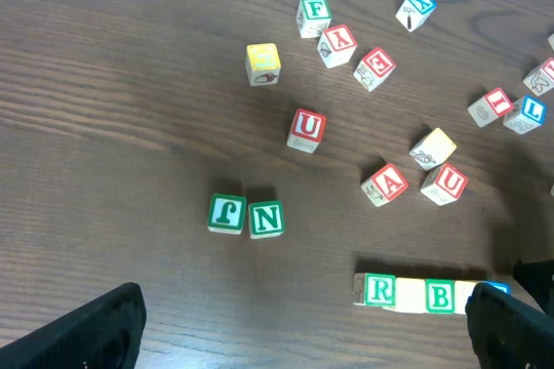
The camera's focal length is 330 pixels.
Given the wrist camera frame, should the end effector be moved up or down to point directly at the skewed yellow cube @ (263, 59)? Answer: up
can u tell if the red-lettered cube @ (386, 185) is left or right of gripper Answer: right
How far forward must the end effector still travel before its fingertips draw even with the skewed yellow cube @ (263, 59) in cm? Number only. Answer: 28.9
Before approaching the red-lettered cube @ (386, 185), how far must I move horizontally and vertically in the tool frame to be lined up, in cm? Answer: right 8.3 and down 7.3
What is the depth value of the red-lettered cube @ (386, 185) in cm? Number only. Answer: 33.0
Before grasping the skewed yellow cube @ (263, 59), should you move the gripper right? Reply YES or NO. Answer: NO
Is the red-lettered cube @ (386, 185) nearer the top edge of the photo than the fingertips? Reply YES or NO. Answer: YES
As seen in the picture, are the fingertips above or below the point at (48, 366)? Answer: above
